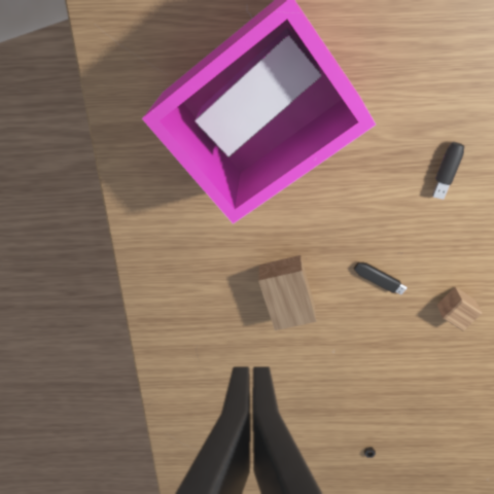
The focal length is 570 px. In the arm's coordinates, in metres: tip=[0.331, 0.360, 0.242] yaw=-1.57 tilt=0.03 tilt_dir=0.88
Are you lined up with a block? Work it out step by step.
Block: at (258, 92)
Going straight down, the gripper lands at: (266, 116)
Error right in the picture ≈ -0.004 m
Error up in the picture ≈ 0.026 m
Picture right, in the arm's axes = (cos(yaw), sin(yaw)) = (cos(-1.57), sin(-1.57)) = (0.001, -1.000)
Picture up, in the arm's axes = (-sin(yaw), cos(yaw)) = (1.000, 0.001)
Move = error right × picture right + error up × picture up = -0.004 × (0.001, -1.000) + 0.026 × (1.000, 0.001) = (0.026, 0.004) m
New position = tip + move = (0.331, 0.360) + (0.026, 0.004) = (0.357, 0.364) m
Length of the move = √(0.026² + 0.004²) = 0.026 m
Lined up (within 0.02 m)? 0.026 ≥ 0.02, so no
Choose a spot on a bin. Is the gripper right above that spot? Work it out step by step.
Bin: at (280, 138)
Going straight down, the gripper lands at: (266, 116)
Error right in the picture ≈ 0.010 m
Error up in the picture ≈ -0.015 m
Picture right, in the arm's axes = (cos(yaw), sin(yaw)) = (cos(-1.57), sin(-1.57)) = (0.001, -1.000)
Picture up, in the arm's axes = (-sin(yaw), cos(yaw)) = (1.000, 0.001)
Move = error right × picture right + error up × picture up = 0.010 × (0.001, -1.000) + (-0.015) × (1.000, 0.001) = (-0.015, -0.010) m
New position = tip + move = (0.331, 0.360) + (-0.015, -0.010) = (0.316, 0.350) m
Length of the move = √((-0.015)² + (-0.010)²) = 0.018 m
Lined up (within 0.02 m)? 0.018 < 0.02, so yes
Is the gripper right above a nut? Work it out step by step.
Nut: at (369, 454)
Going straight down, the gripper lands at: (266, 116)
Error right in the picture ≈ 0.097 m
Error up in the picture ≈ -0.330 m
Picture right, in the arm's axes = (cos(yaw), sin(yaw)) = (cos(-1.57), sin(-1.57)) = (0.001, -1.000)
Picture up, in the arm's axes = (-sin(yaw), cos(yaw)) = (1.000, 0.001)
Move = error right × picture right + error up × picture up = 0.097 × (0.001, -1.000) + (-0.330) × (1.000, 0.001) = (-0.330, -0.097) m
New position = tip + move = (0.331, 0.360) + (-0.330, -0.097) = (0.001, 0.263) m
Length of the move = √((-0.330)² + (-0.097)²) = 0.344 m
Lined up (within 0.02 m)? 0.344 ≥ 0.02, so no
